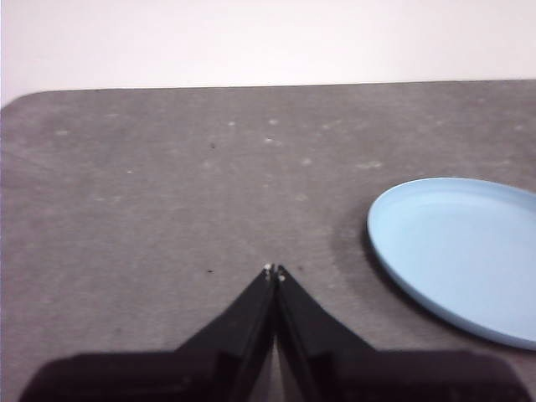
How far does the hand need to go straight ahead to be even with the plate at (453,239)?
roughly 19.1 cm
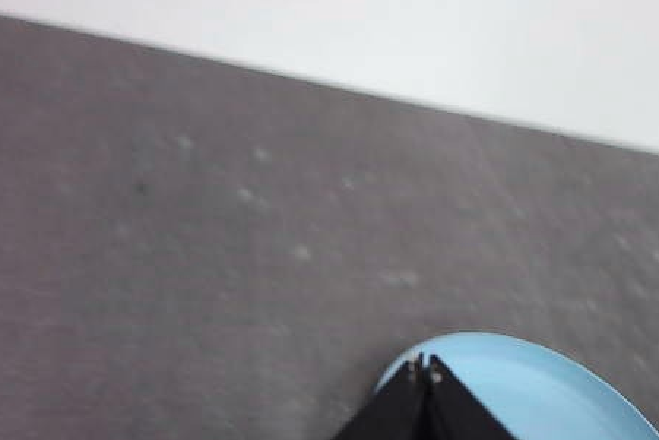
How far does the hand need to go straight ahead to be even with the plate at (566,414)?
roughly 25.8 cm
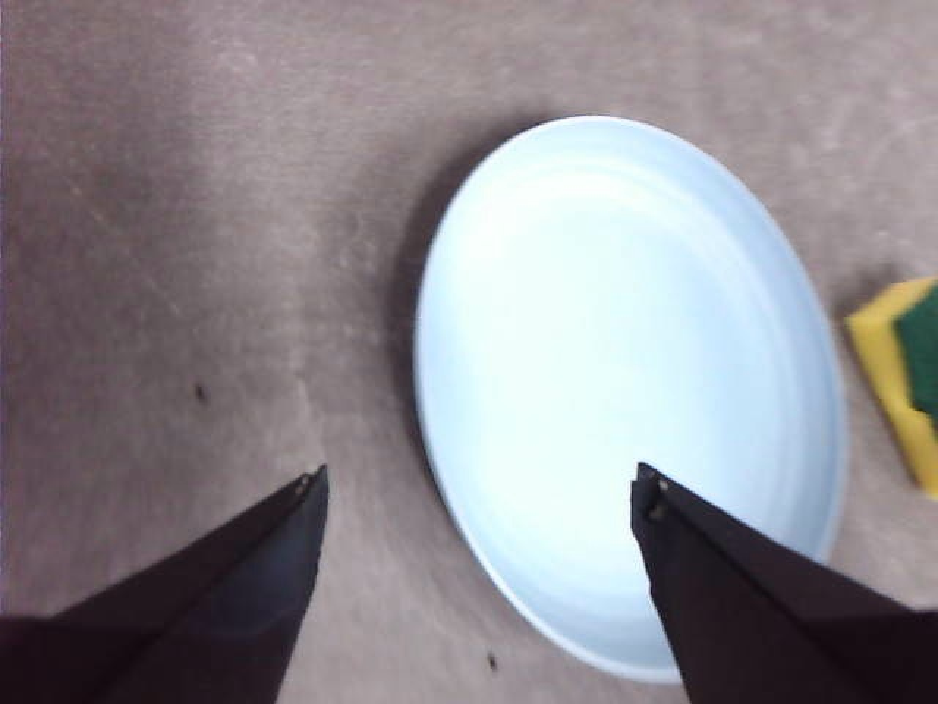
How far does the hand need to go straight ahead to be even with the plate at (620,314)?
roughly 14.5 cm
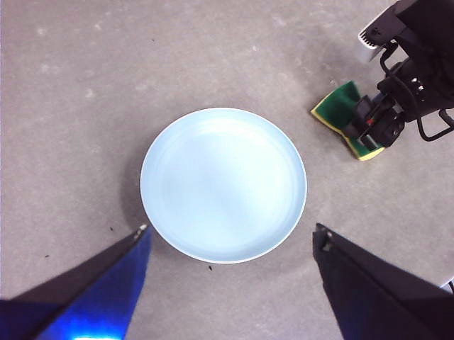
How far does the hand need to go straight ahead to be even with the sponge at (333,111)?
roughly 32.8 cm
